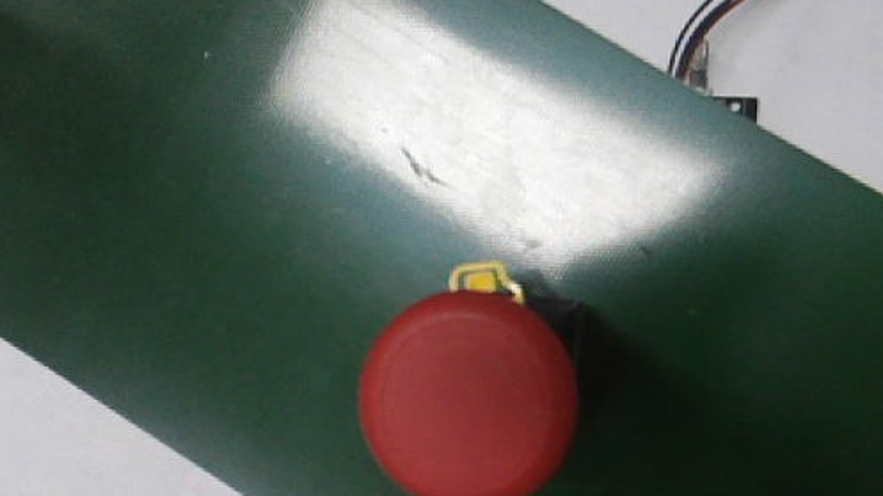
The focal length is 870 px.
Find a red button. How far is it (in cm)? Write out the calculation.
Location: (468, 386)
Edges: (361, 402), (576, 402)
Span in pixels = 576 - 361 = 215 px
True span: about 3.5 cm
Depth = focal length * true span / span in pixels = 870 * 3.5 / 215 = 14.2 cm
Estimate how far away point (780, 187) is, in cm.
20.7
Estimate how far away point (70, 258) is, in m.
0.240
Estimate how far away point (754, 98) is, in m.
0.271
